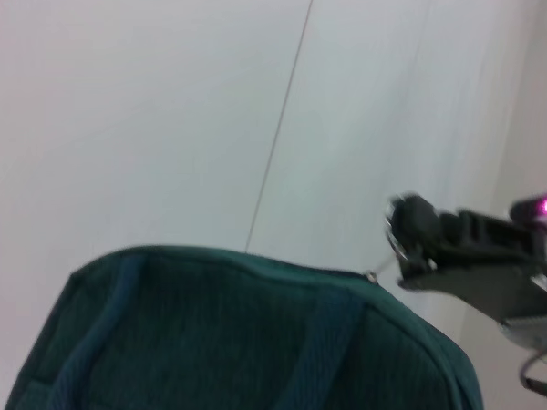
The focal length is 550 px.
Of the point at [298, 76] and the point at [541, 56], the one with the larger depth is the point at [541, 56].
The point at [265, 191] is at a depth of 70.2 cm.
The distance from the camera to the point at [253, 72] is 64.2 cm.
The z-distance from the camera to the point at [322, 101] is 76.5 cm.
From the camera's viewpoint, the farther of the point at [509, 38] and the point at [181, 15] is the point at [509, 38].
